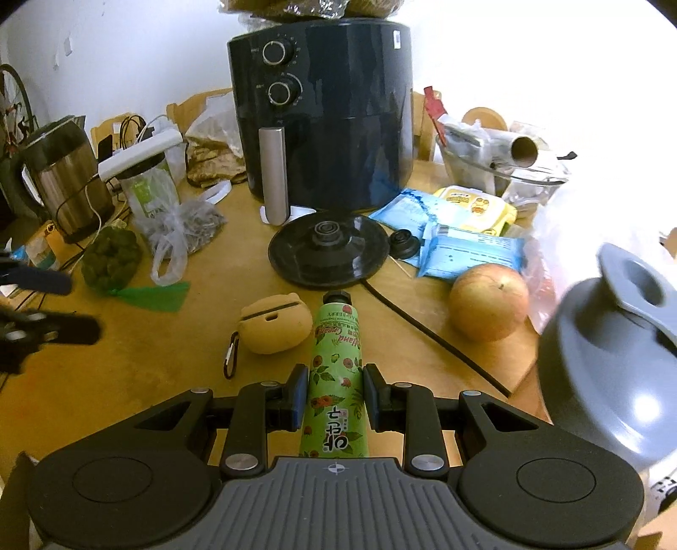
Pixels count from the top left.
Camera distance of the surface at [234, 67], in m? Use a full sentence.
Looking through the camera, the surface at [234, 67] is about 0.35 meters away.

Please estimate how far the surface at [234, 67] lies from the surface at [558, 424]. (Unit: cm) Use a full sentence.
The direct distance between the surface at [234, 67] and the surface at [558, 424] works out to 50 centimeters.

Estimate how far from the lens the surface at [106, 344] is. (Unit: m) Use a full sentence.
In this image, the depth of the surface at [106, 344] is roughly 0.32 meters.

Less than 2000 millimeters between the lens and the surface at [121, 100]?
Yes

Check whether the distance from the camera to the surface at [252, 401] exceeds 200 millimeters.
No

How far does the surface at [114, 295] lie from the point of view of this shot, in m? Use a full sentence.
The surface at [114, 295] appears at a camera distance of 0.38 meters.

